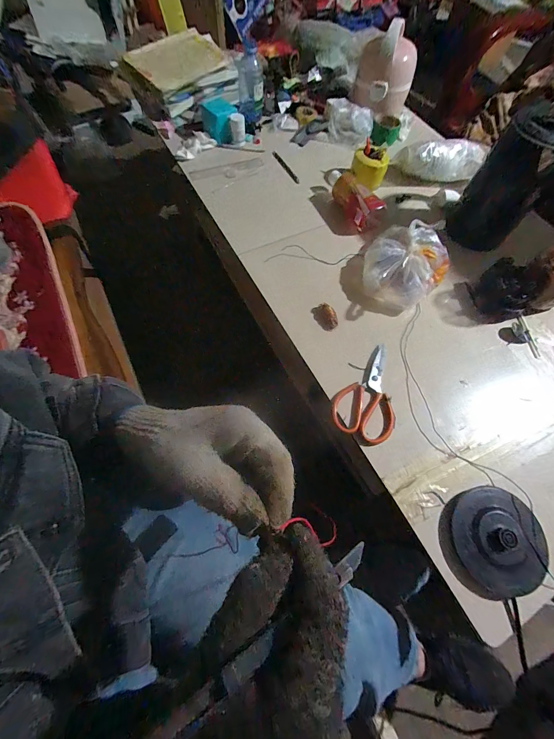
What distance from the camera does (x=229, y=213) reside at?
76.1 cm

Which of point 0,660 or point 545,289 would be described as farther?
point 545,289

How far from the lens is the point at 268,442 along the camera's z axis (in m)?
0.214

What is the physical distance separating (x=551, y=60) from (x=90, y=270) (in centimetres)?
177.1

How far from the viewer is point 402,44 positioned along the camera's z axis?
84.0cm

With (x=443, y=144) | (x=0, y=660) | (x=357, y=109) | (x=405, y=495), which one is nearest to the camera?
(x=0, y=660)

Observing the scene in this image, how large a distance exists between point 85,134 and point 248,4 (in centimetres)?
135.4

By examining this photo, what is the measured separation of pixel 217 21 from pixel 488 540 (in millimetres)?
2888

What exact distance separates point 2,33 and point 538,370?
1941 mm

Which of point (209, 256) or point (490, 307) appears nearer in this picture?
point (490, 307)

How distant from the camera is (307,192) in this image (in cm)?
80.1

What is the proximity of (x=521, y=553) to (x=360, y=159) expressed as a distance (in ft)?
2.828

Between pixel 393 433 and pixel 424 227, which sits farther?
pixel 424 227

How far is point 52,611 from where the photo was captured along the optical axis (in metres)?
0.196

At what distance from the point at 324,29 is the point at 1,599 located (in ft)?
4.628

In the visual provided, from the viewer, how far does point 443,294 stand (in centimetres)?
66.3

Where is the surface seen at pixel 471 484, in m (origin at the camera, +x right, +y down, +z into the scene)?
(0.312, 0.185, 0.491)

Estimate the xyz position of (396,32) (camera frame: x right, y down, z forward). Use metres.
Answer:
(0.317, -0.892, 0.810)

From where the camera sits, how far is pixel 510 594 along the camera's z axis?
0.425 m

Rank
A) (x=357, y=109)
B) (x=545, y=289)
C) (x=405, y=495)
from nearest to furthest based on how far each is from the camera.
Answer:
(x=405, y=495) → (x=545, y=289) → (x=357, y=109)

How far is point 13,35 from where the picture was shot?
1.079 metres

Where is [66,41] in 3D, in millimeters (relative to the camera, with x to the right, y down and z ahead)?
(-753, -1172, 1094)

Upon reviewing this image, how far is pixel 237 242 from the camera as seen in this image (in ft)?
2.333
